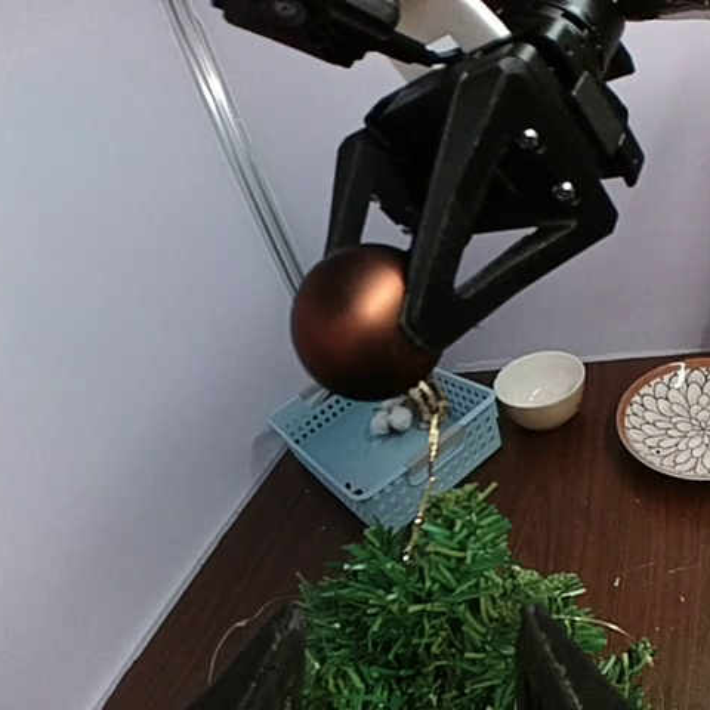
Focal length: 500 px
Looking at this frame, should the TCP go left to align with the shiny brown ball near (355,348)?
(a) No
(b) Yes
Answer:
b
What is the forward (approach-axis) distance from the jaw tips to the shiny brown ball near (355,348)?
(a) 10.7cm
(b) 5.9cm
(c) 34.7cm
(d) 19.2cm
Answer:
b
